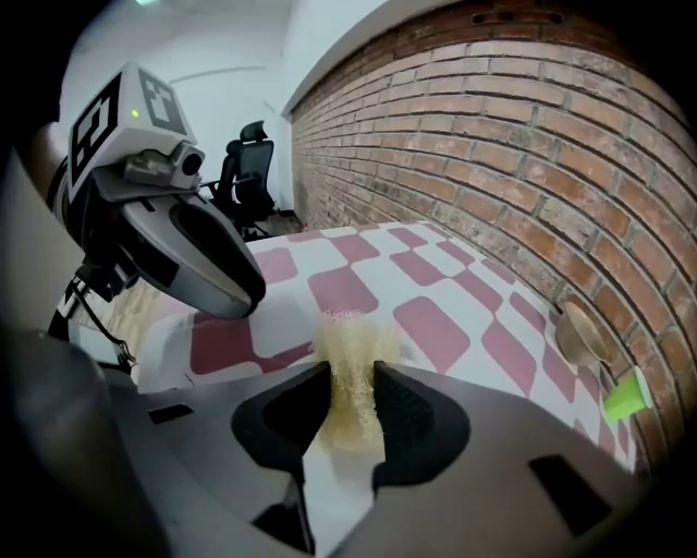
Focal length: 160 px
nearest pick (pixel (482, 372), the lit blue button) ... not in this picture
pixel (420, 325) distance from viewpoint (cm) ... 17.0
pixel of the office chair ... (246, 164)
